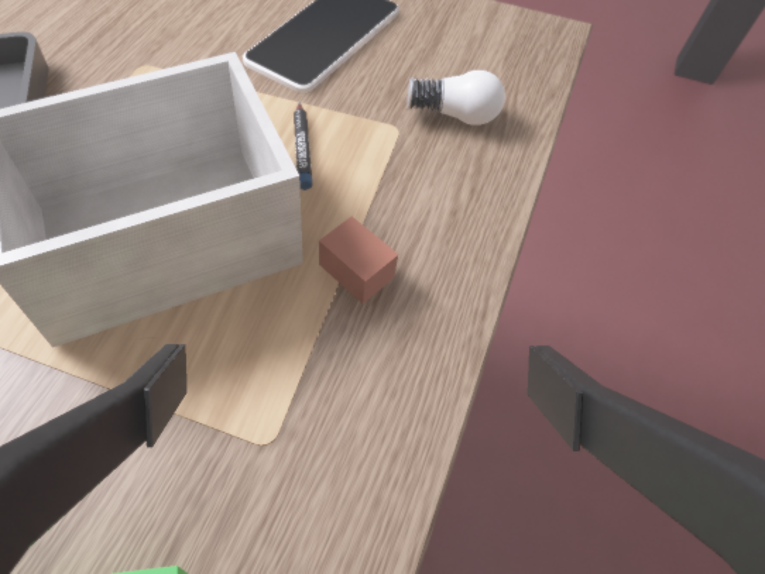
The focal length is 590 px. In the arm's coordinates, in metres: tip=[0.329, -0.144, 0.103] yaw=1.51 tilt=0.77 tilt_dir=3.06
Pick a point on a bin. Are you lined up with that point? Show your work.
Bin: at (129, 172)
Going straight down, the gripper lands at: (339, 509)
Error right in the picture ≈ -0.147 m
Error up in the picture ≈ 0.217 m
Picture right, in the arm's axes = (cos(yaw), sin(yaw)) = (cos(1.51), sin(1.51)) = (0.061, 0.998)
Picture up, in the arm's axes = (-sin(yaw), cos(yaw)) = (-0.998, 0.061)
Move = error right × picture right + error up × picture up = -0.147 × (0.061, 0.998) + 0.217 × (-0.998, 0.061) = (-0.226, -0.133) m
Goal = tip + move = (0.329, -0.144) + (-0.226, -0.133) = (0.103, -0.277) m
Length of the move = √((-0.226)² + (-0.133)²) = 0.262 m
Lined up (within 0.02 m)? 0.262 ≥ 0.02, so no
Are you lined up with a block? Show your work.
Block: at (357, 258)
Going straight down, the gripper lands at: (339, 509)
Error right in the picture ≈ 0.012 m
Error up in the picture ≈ 0.136 m
Picture right, in the arm's axes = (cos(yaw), sin(yaw)) = (cos(1.51), sin(1.51)) = (0.061, 0.998)
Picture up, in the arm's axes = (-sin(yaw), cos(yaw)) = (-0.998, 0.061)
Move = error right × picture right + error up × picture up = 0.012 × (0.061, 0.998) + 0.136 × (-0.998, 0.061) = (-0.135, 0.020) m
Goal = tip + move = (0.329, -0.144) + (-0.135, 0.020) = (0.194, -0.124) m
Length of the move = √((-0.135)² + 0.020²) = 0.136 m
Lined up (within 0.02 m)? 0.136 ≥ 0.02, so no
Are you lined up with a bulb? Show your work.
Bulb: at (459, 96)
Going straight down, the gripper lands at: (339, 509)
Error right in the picture ≈ 0.093 m
Error up in the picture ≈ 0.284 m
Picture right, in the arm's axes = (cos(yaw), sin(yaw)) = (cos(1.51), sin(1.51)) = (0.061, 0.998)
Picture up, in the arm's axes = (-sin(yaw), cos(yaw)) = (-0.998, 0.061)
Move = error right × picture right + error up × picture up = 0.093 × (0.061, 0.998) + 0.284 × (-0.998, 0.061) = (-0.278, 0.110) m
Goal = tip + move = (0.329, -0.144) + (-0.278, 0.110) = (0.051, -0.034) m
Length of the move = √((-0.278)² + 0.110²) = 0.299 m
Lined up (within 0.02 m)? 0.299 ≥ 0.02, so no
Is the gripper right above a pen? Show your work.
Pen: at (302, 148)
Going straight down, the gripper lands at: (339, 509)
Error right in the picture ≈ -0.025 m
Error up in the picture ≈ 0.246 m
Picture right, in the arm's axes = (cos(yaw), sin(yaw)) = (cos(1.51), sin(1.51)) = (0.061, 0.998)
Picture up, in the arm's axes = (-sin(yaw), cos(yaw)) = (-0.998, 0.061)
Move = error right × picture right + error up × picture up = -0.025 × (0.061, 0.998) + 0.246 × (-0.998, 0.061) = (-0.247, -0.010) m
Goal = tip + move = (0.329, -0.144) + (-0.247, -0.010) = (0.082, -0.154) m
Length of the move = √((-0.247)² + (-0.010)²) = 0.247 m
Lined up (within 0.02 m)? 0.247 ≥ 0.02, so no
